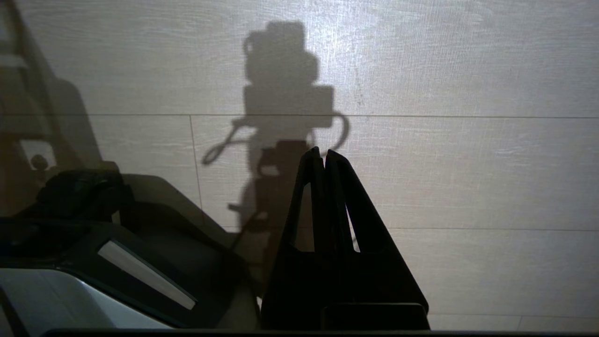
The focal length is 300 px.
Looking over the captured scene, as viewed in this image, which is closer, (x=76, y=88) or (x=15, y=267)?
(x=15, y=267)

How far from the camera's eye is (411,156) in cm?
47.3

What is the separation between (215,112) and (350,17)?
23.2 cm

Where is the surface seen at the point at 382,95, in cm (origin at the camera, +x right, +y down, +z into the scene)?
(11.7, -10.7, 43.9)

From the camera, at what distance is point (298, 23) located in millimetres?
407

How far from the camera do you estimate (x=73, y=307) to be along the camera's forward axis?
0.275m

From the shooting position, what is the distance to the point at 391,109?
447 mm

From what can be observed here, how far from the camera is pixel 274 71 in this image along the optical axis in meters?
0.431

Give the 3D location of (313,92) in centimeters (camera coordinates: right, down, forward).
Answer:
(1.7, -11.1, 44.1)

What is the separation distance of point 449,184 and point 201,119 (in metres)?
0.405

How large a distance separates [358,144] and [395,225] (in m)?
0.161

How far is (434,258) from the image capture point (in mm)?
546

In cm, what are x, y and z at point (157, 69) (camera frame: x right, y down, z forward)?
(-20.8, -14.3, 43.4)

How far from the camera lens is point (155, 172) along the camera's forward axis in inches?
19.48

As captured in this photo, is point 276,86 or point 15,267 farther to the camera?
point 276,86

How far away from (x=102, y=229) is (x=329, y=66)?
34.2cm

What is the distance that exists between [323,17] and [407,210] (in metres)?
0.328

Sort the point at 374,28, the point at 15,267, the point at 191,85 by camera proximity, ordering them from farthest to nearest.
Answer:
the point at 191,85 > the point at 374,28 > the point at 15,267

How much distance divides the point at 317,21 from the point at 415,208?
328mm

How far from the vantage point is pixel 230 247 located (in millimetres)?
546

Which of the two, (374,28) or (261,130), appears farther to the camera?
(261,130)

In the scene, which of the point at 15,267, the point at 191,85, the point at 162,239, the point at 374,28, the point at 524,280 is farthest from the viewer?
the point at 524,280

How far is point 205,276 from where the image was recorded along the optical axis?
0.439 m
